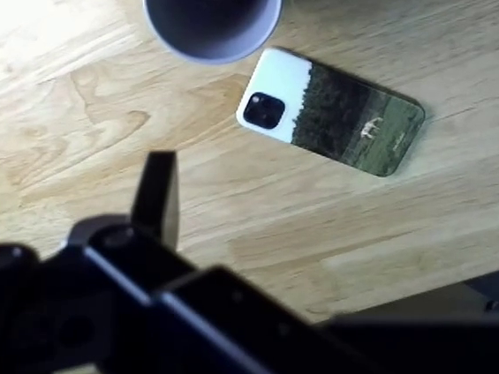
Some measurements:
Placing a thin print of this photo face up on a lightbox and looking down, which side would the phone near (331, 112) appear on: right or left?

Right.

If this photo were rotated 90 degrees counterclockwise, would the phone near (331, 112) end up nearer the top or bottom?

Top.

